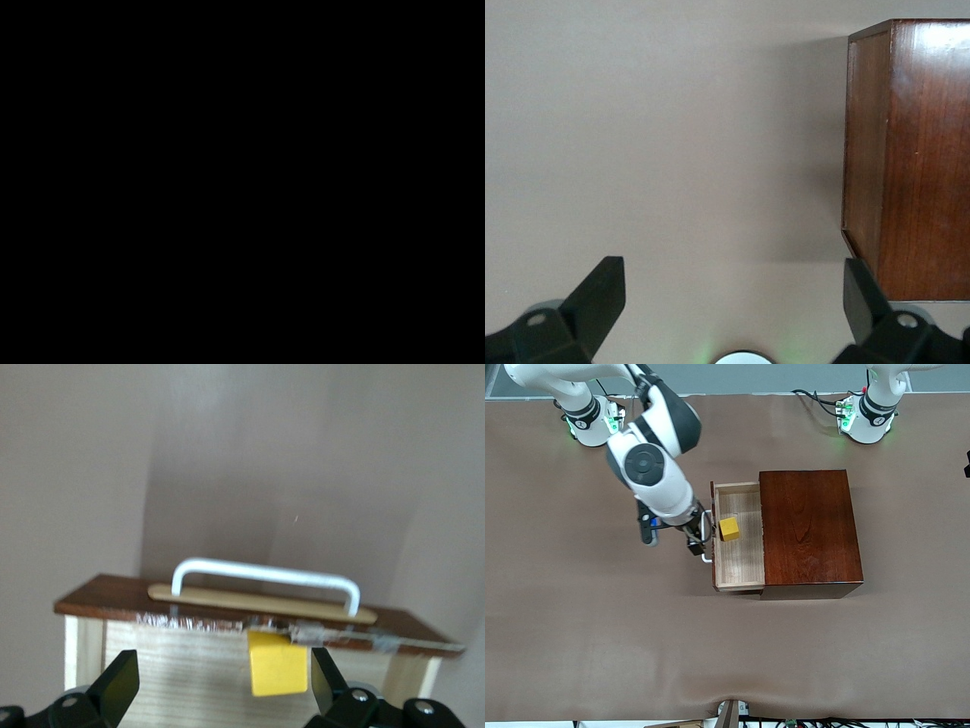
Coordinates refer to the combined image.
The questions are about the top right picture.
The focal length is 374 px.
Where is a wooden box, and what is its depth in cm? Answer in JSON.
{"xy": [966, 162], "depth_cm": 43.4}
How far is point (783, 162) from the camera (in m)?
0.655
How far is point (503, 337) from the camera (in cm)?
10.4
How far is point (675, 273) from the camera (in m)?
0.694
